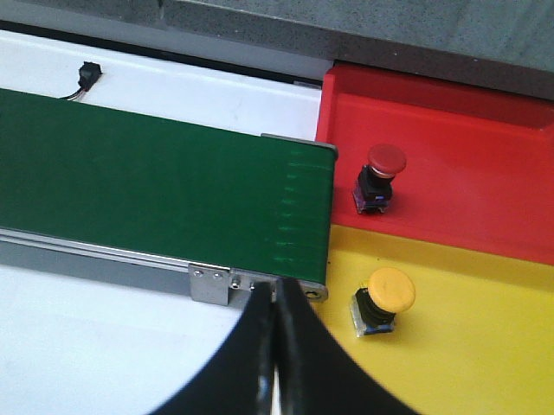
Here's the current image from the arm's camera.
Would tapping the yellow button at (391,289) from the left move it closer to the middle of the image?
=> No.
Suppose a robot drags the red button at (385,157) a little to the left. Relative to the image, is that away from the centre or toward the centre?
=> Toward the centre.
